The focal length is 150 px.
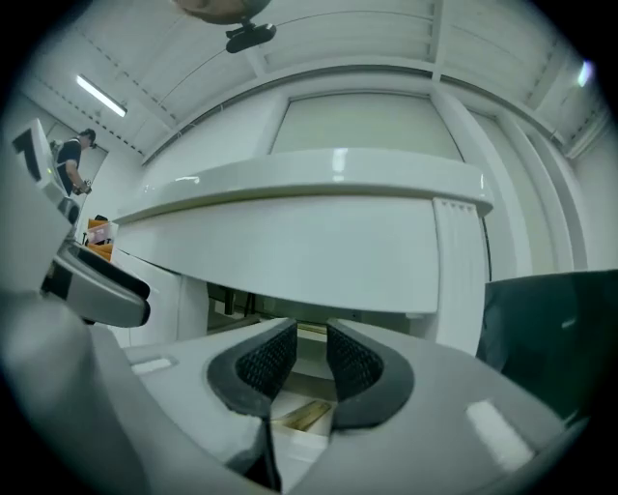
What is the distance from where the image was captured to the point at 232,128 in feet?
3.581

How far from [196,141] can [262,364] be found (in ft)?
7.492

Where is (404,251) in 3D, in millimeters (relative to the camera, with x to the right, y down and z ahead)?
(74, 3, 103)

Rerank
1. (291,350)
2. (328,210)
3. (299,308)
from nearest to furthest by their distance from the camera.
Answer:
(291,350), (328,210), (299,308)

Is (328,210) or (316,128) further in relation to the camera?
(316,128)

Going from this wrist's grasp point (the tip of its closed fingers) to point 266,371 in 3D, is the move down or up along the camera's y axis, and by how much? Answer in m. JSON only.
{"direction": "down", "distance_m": 0.022}

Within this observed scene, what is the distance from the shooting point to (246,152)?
897mm

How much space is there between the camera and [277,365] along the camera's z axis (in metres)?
0.081

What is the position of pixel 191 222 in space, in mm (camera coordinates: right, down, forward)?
(-157, -33, 163)

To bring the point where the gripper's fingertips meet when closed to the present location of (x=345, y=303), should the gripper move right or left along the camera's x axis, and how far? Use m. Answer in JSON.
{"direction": "right", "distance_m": 0.035}

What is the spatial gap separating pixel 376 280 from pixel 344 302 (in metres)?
0.029

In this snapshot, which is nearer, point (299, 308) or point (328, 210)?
point (328, 210)

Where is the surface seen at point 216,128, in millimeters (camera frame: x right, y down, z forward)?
(-1047, -1356, 1212)

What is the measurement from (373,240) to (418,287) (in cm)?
5.2

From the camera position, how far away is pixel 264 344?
0.232 feet

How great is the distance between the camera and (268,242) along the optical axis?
13.2cm

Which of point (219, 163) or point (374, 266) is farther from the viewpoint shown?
point (219, 163)

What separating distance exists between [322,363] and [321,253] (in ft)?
1.947

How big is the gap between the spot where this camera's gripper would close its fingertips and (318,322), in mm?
447

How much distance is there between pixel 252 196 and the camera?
0.141m

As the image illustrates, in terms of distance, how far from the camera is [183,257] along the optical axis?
0.156 meters

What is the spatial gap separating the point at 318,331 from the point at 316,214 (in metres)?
0.622

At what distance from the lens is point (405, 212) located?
0.353 ft

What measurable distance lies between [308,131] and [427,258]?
1.343 metres

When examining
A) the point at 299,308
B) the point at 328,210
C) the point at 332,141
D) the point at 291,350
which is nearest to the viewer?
the point at 291,350

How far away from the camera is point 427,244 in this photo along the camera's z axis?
0.098m

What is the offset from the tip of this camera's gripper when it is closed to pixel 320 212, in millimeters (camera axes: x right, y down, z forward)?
(17, -84, 18)
